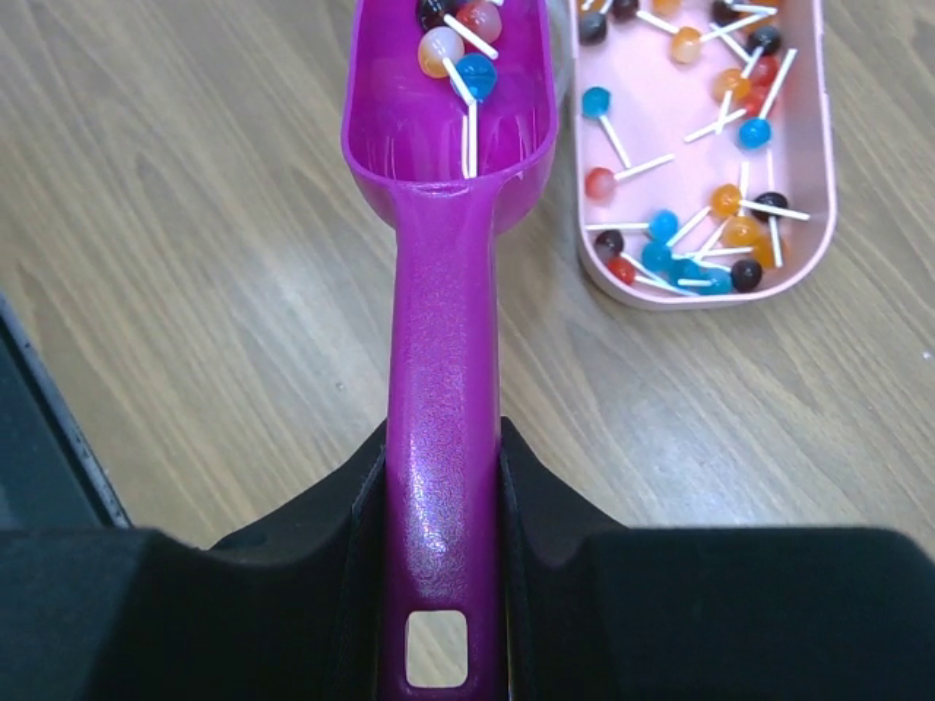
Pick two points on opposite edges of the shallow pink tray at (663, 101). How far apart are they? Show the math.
Real size ≈ 10.8 cm
Edges: (577, 157), (832, 144)
Size in pixels = √((832 - 577)² + (157 - 144)²) = 255 px
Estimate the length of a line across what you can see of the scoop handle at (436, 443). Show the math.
Real size ≈ 2.1 cm
Edges: (387, 443), (498, 443)
Size in pixels = 498 - 387 = 111 px
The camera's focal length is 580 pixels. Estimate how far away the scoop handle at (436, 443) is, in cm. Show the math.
Depth = focal length × real size / size in pixels = 580 × 2.1 / 111 = 11.0 cm
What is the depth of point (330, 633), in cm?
6.7
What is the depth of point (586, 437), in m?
0.277
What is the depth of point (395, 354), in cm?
11.7
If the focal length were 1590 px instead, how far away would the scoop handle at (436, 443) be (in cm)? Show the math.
Depth = focal length × real size / size in pixels = 1590 × 2.1 / 111 = 30.1 cm
